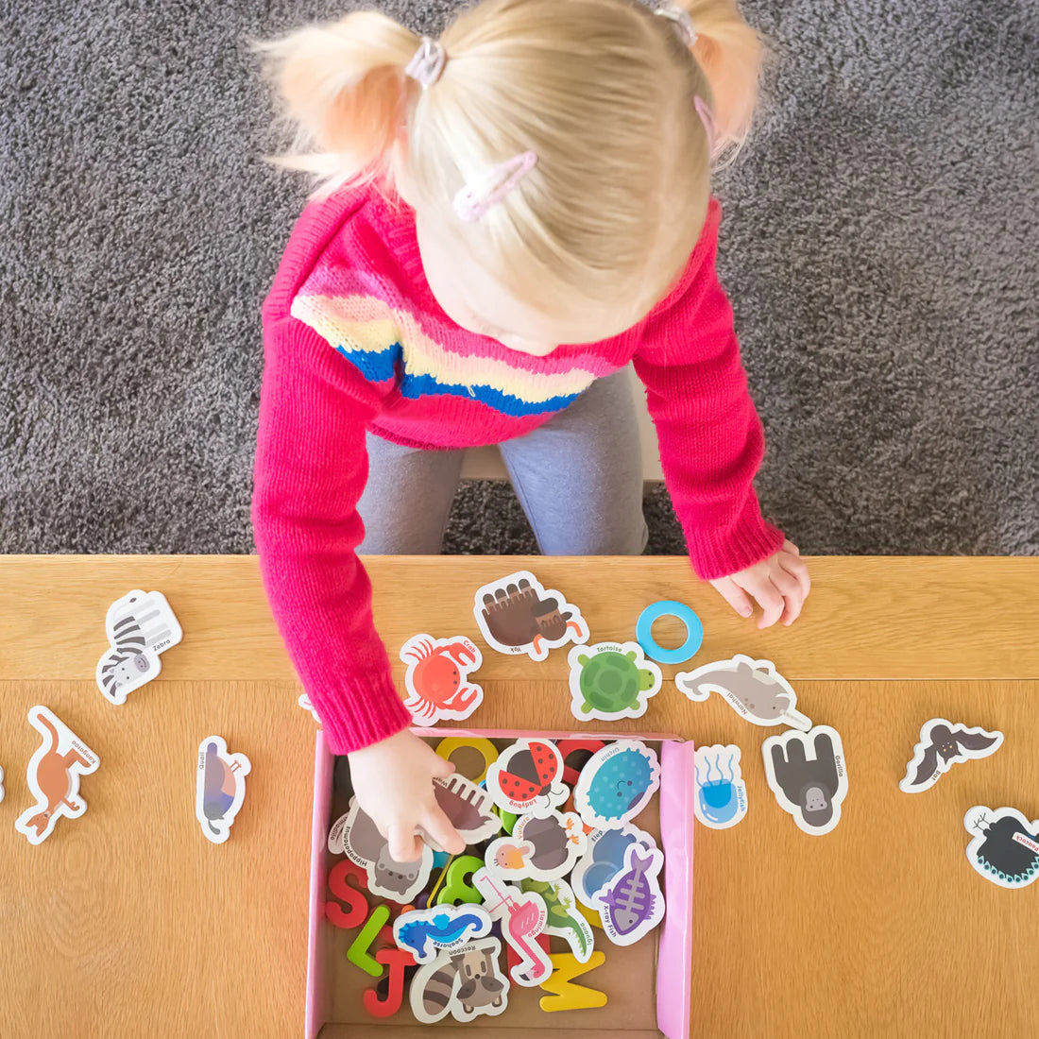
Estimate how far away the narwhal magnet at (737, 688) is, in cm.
65.8
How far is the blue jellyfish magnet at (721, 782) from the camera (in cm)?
64.0
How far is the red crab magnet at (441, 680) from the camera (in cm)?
65.2
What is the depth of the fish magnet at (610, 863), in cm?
62.8
